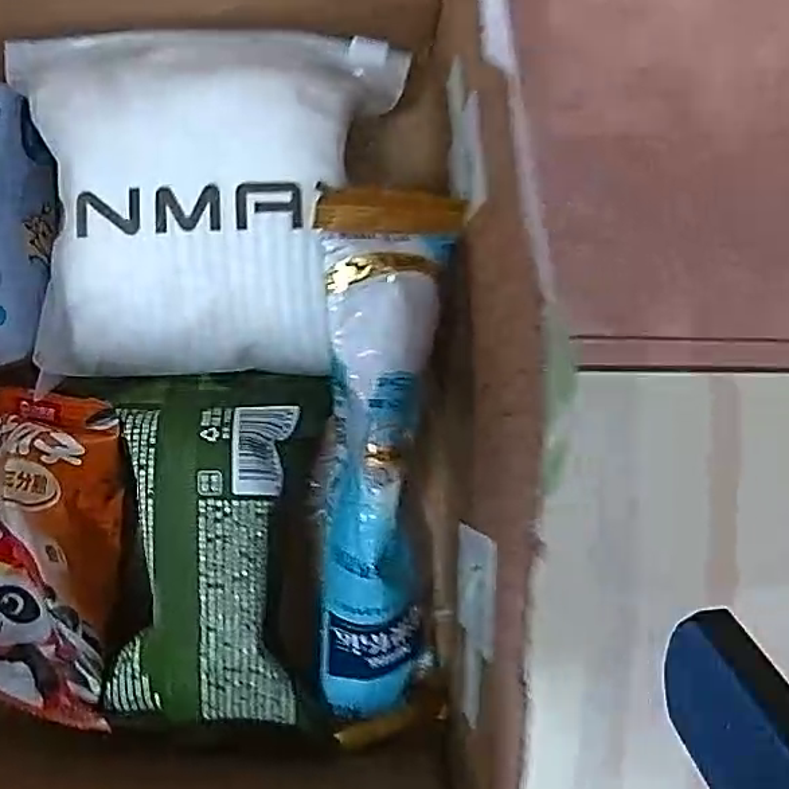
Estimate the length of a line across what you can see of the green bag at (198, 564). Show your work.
Actual size: about 10.1 cm
Endpoints: (198, 377), (198, 725)
Apparent size = 725 - 377 = 348 px
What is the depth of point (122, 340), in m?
0.227
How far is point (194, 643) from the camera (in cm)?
21.4
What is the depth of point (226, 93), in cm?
22.4
